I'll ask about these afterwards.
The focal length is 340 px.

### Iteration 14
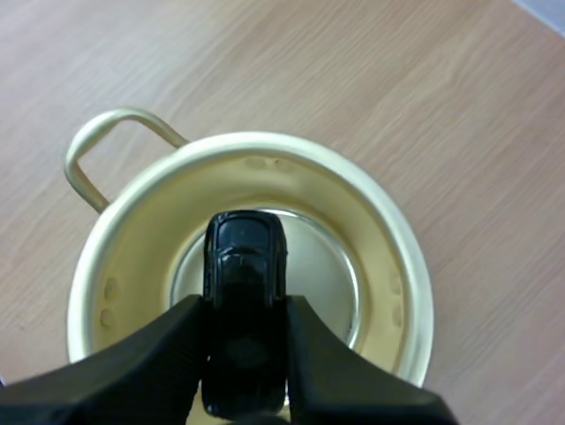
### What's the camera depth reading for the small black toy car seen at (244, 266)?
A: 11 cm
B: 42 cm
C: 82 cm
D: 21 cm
A


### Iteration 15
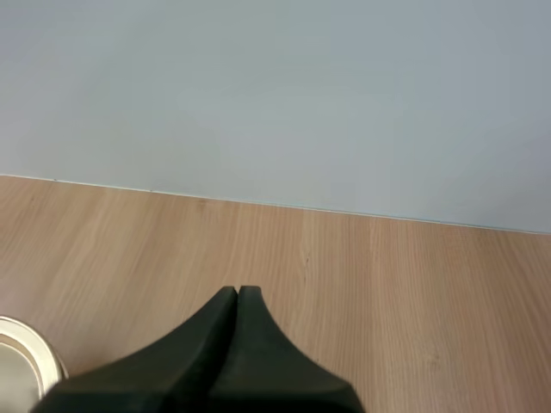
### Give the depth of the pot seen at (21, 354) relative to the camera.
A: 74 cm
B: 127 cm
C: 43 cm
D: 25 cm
D

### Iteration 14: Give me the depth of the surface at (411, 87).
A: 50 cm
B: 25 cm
B

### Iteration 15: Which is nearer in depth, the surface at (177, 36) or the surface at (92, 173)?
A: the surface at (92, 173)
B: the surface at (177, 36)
B

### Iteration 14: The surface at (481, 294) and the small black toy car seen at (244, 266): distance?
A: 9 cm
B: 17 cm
B

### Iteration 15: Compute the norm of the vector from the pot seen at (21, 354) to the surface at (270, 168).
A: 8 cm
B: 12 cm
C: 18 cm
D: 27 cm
D

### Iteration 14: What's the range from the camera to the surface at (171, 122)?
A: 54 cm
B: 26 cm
B

